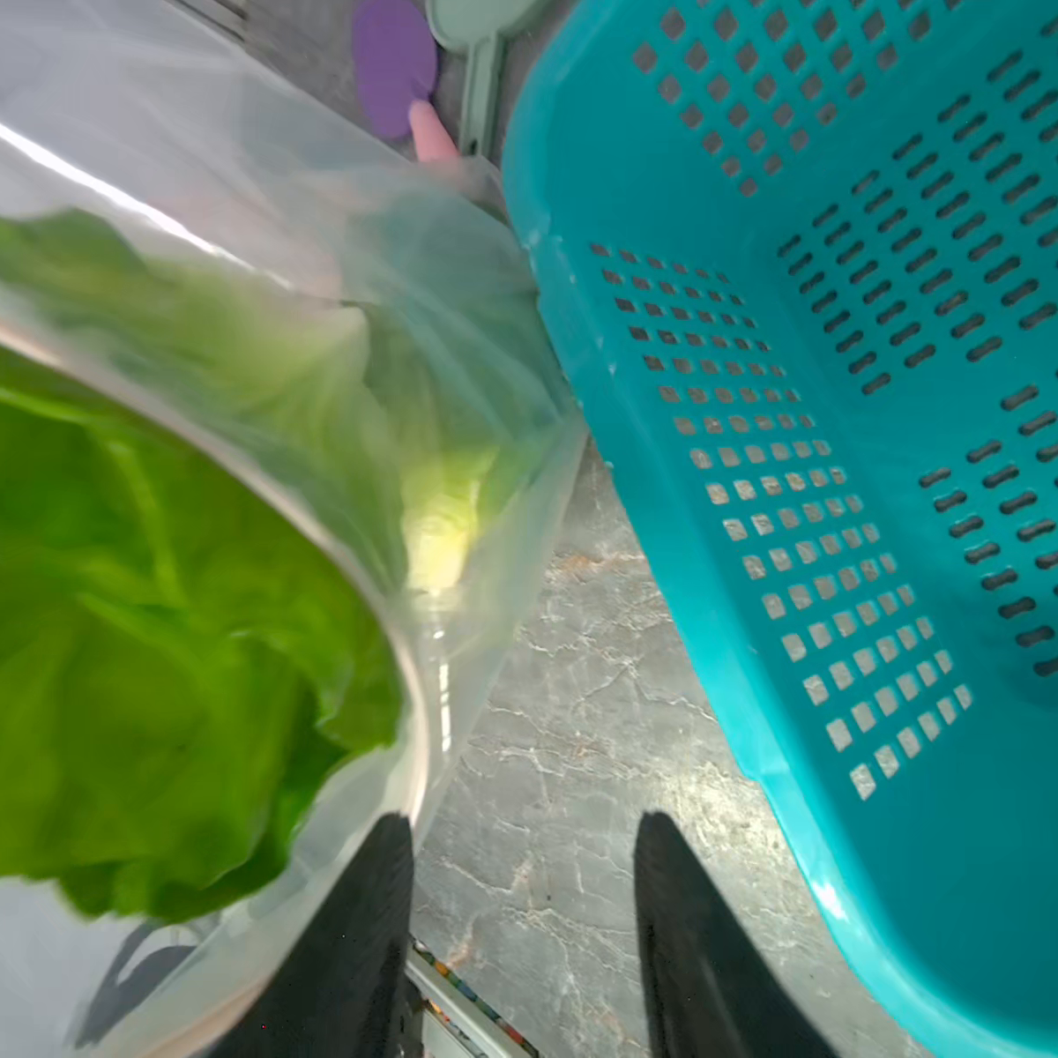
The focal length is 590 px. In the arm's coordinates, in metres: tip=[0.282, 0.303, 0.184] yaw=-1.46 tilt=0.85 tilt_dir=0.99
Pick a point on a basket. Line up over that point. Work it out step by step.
Basket: at (949, 457)
Going straight down, the gripper lands at: (823, 674)
Offset right in the picture: about 0.039 m
Offset up in the picture: about 0.074 m
Picture right, in the arm's axes = (cos(yaw), sin(yaw)) = (cos(-1.46), sin(-1.46)) = (0.111, -0.994)
Picture up, in the arm's axes = (-sin(yaw), cos(yaw)) = (0.994, 0.111)
Move = offset right * picture right + offset up * picture up = 0.039 * (0.111, -0.994) + 0.074 * (0.994, 0.111) = (0.078, -0.031) m
Goal = tip + move = (0.282, 0.303) + (0.078, -0.031) = (0.360, 0.272) m
Length of the move = sqrt(0.078^2 + (-0.031)^2) = 0.084 m
Lined up before the move (within 0.02 m)? 0.084 >= 0.02, so no
